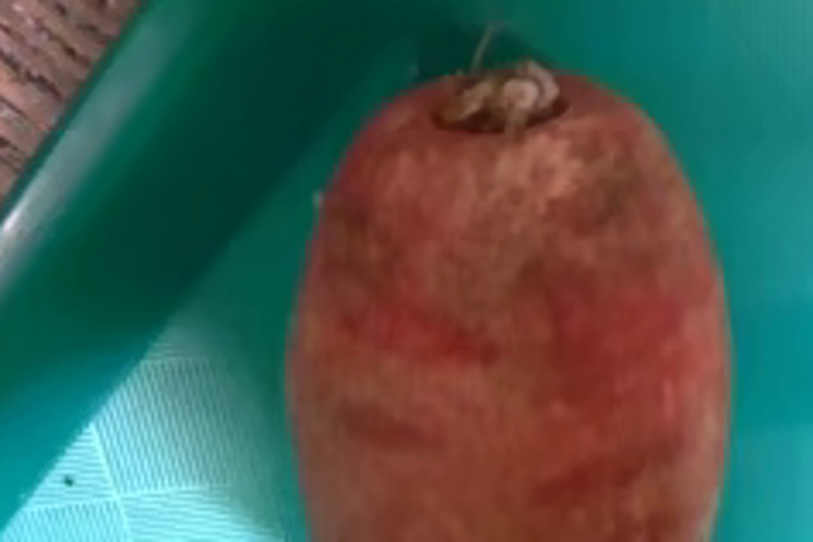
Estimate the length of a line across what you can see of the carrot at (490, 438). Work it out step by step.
Real span ≈ 2.6 cm
Endpoints: (297, 441), (726, 435)
Apparent span = √((726 − 297)² + (441 − 435)²) = 429 px
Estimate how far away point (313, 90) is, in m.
0.08
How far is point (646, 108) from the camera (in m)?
0.08
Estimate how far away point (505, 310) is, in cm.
6.1
